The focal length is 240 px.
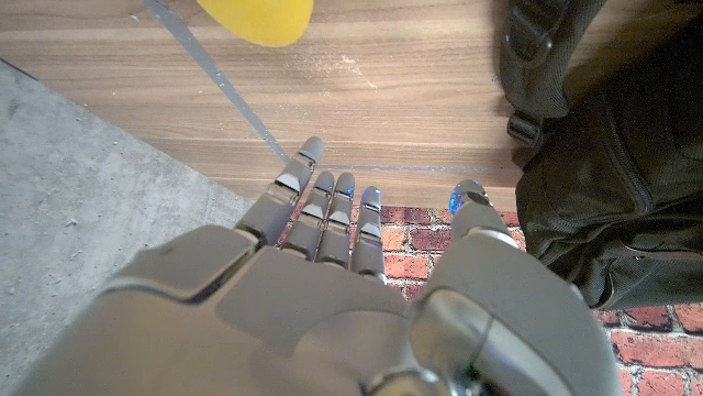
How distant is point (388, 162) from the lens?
406 mm

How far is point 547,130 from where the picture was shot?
0.241m

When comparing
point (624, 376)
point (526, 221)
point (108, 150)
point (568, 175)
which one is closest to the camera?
point (568, 175)

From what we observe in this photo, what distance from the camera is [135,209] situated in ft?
1.263

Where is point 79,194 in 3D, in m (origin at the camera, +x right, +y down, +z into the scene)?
(-0.355, -0.015, 0.314)

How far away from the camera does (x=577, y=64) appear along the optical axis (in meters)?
0.204

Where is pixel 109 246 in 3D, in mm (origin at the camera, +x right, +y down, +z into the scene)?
(-354, 53, 351)

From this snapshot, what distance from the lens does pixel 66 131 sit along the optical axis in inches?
11.71

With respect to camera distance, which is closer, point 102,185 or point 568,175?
point 568,175

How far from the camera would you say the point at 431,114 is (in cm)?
28.0

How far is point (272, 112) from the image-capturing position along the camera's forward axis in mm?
296

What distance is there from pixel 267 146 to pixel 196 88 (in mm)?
125

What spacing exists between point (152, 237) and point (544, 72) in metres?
0.550

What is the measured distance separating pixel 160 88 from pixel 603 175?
1.435 ft

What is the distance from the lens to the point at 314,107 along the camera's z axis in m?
0.281

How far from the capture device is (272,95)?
265mm

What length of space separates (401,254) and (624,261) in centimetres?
45.3

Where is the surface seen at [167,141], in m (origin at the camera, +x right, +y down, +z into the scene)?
(-0.298, -0.095, 0.386)

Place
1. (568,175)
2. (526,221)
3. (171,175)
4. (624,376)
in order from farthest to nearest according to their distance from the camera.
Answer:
(624,376)
(171,175)
(526,221)
(568,175)

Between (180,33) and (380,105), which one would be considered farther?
(380,105)

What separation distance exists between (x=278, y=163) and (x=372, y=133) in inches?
7.80

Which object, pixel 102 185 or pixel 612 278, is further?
pixel 102 185

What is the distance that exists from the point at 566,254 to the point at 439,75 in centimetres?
25.0
